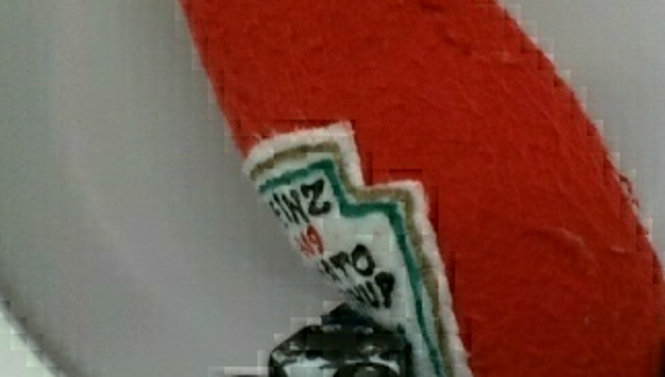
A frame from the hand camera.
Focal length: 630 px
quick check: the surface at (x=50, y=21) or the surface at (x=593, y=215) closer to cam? the surface at (x=593, y=215)
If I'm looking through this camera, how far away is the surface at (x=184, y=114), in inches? 7.0 inches
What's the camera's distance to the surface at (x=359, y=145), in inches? 4.8 inches
